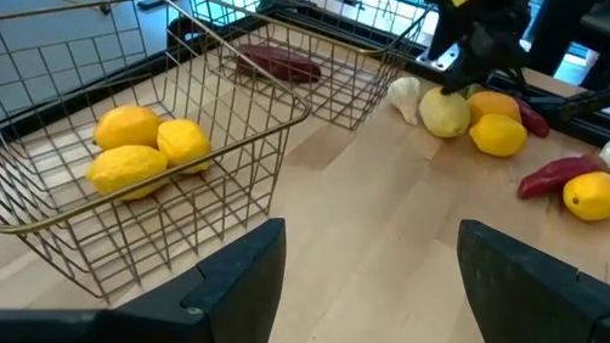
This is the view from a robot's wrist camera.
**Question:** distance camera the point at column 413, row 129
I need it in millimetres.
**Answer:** approx. 518 millimetres

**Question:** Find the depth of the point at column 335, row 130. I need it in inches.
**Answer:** approx. 19.8 inches

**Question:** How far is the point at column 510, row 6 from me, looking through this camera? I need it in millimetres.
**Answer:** approx. 379 millimetres

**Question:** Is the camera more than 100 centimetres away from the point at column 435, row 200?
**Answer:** no

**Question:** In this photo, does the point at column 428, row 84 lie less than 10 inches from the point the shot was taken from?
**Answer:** no

